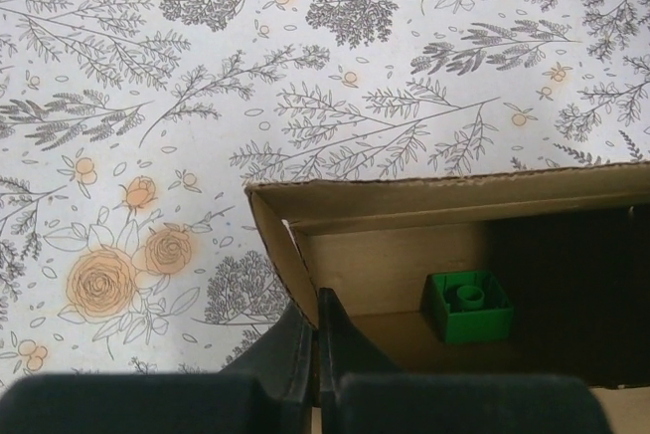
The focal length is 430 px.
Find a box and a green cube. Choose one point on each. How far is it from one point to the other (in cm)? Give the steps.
Box: at (594, 253), depth ≈ 24.0 cm
Green cube: at (468, 308), depth ≈ 22.3 cm
Difference in the image plane ≈ 8.2 cm
Depth difference = 24.0 - 22.3 = 1.7 cm
Distance = sqrt(difference in the image plane^2 + depth difference^2) = sqrt(8.2^2 + 1.7^2) = 8.4 cm
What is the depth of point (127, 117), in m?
0.260
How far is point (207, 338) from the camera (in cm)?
23.4
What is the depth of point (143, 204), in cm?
24.9
